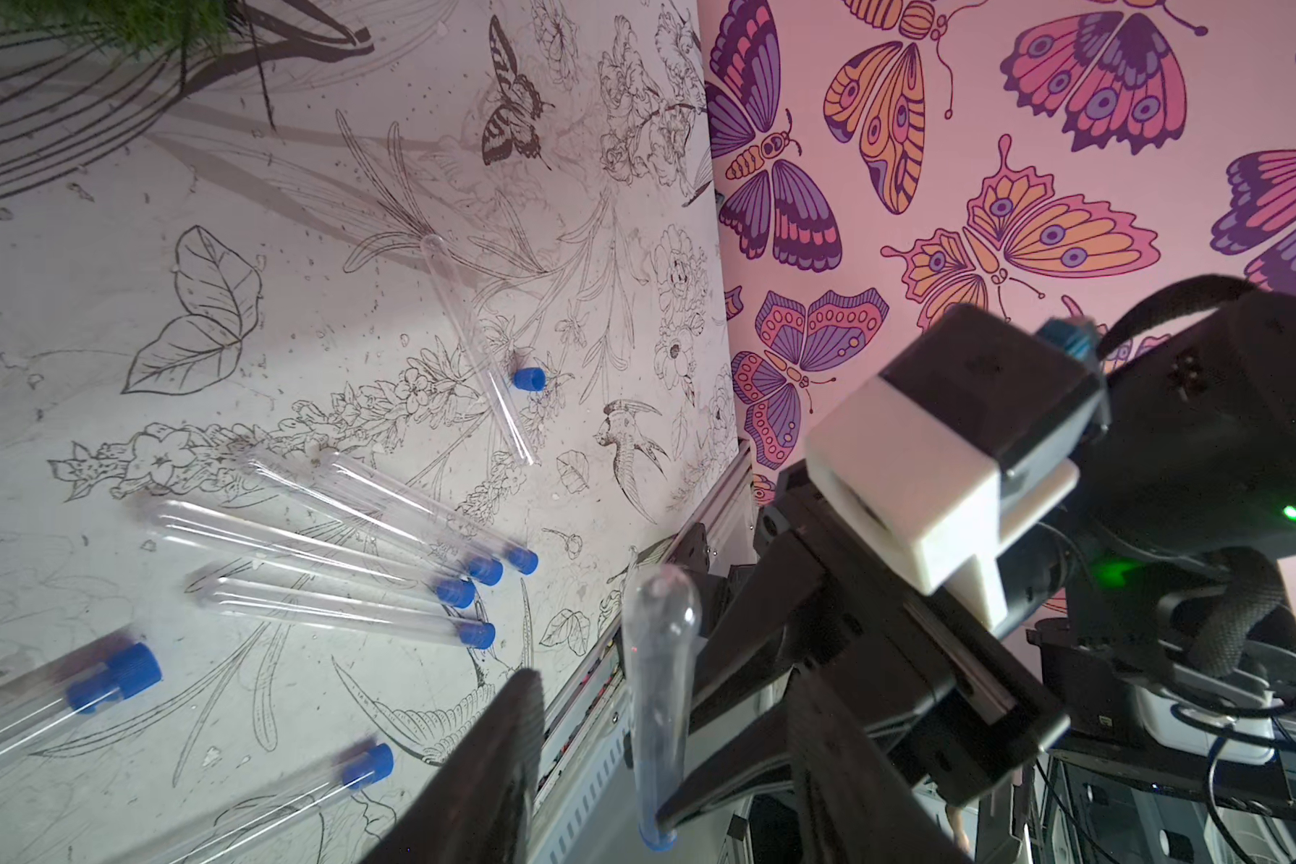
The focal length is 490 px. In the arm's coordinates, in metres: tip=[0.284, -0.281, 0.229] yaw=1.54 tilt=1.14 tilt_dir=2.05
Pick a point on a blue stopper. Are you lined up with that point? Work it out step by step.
Blue stopper: pixel (659, 839)
Spot straight below the gripper: (194, 553)
Error right in the image ≈ 0.040 m
Error up in the image ≈ -0.067 m
Image right, in the arm's axes = (cos(yaw), sin(yaw)) = (cos(1.54), sin(1.54)) = (0.031, 1.000)
Image up, in the arm's axes = (-sin(yaw), cos(yaw)) = (-1.000, 0.031)
Move = error right * image right + error up * image up = 0.040 * (0.031, 1.000) + (-0.067) * (-1.000, 0.031) = (0.068, 0.038) m
Goal = tip + move = (0.284, -0.281) + (0.068, 0.038) = (0.352, -0.243) m
Length of the move = sqrt(0.068^2 + 0.038^2) = 0.078 m
Lined up (within 0.02 m)? 0.078 >= 0.02, so no
